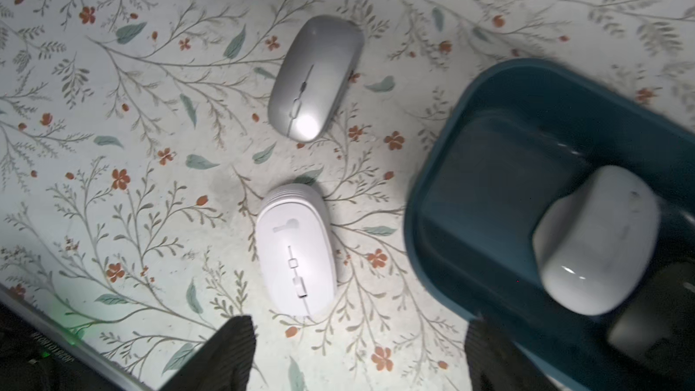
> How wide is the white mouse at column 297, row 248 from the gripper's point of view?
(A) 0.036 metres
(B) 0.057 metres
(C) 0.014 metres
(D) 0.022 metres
(B)
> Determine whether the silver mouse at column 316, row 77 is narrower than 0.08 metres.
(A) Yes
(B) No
(A)
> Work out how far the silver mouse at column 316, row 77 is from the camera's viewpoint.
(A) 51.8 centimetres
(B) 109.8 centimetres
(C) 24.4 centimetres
(C)
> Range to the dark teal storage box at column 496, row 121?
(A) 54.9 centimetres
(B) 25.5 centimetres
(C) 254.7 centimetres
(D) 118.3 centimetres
(B)
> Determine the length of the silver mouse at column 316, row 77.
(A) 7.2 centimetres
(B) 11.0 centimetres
(B)
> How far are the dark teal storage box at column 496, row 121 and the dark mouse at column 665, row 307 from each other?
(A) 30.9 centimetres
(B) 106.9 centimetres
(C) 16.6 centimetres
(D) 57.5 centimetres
(C)
